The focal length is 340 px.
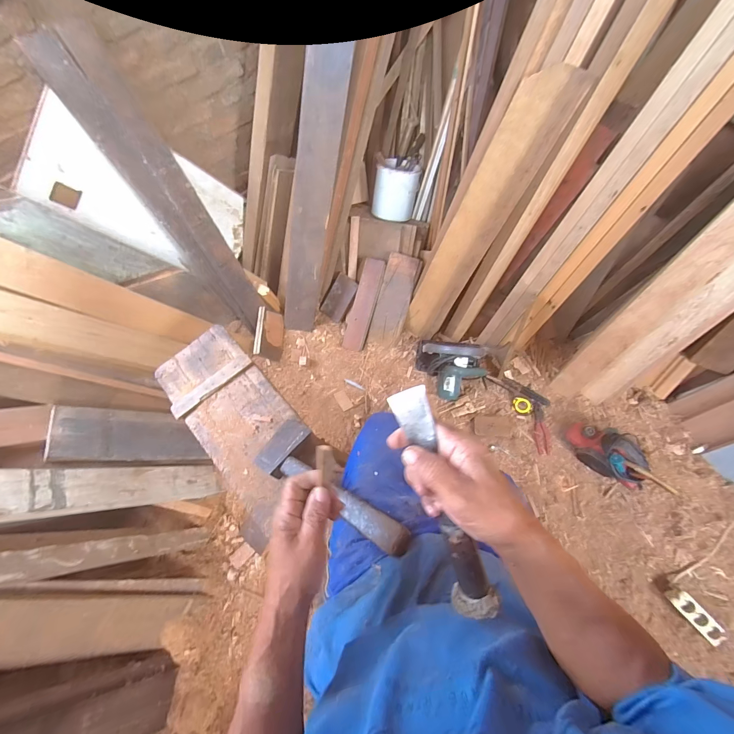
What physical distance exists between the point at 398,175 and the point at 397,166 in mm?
151

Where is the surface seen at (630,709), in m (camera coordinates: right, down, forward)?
(0.219, 0.284, 0.279)

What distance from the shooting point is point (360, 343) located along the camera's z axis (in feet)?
4.569

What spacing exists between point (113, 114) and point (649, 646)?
1.457 m

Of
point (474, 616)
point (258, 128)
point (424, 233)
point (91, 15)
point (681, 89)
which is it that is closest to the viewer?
point (474, 616)

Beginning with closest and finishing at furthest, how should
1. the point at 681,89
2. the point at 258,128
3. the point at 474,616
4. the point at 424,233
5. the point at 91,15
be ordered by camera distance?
the point at 474,616 → the point at 681,89 → the point at 91,15 → the point at 258,128 → the point at 424,233

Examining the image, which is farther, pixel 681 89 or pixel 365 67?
pixel 365 67

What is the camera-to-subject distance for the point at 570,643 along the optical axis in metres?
0.307

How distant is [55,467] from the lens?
788 millimetres

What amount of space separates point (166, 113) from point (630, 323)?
163.0cm

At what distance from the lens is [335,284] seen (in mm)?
1392

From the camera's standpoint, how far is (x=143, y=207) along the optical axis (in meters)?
1.138

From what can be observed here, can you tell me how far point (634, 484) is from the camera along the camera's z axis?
118.0 centimetres

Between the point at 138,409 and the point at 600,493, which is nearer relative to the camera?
the point at 138,409

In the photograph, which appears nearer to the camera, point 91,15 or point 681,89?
point 681,89

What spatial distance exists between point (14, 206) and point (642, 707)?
144.1cm

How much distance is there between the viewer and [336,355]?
138.9 centimetres

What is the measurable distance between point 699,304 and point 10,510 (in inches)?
68.79

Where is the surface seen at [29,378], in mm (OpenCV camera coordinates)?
(-833, 28, 830)

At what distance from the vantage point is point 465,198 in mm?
1006

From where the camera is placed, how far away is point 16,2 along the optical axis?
76.9 cm

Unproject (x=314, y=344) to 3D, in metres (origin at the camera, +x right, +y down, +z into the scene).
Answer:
(-0.218, -0.096, 1.403)

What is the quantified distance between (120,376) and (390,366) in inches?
35.91
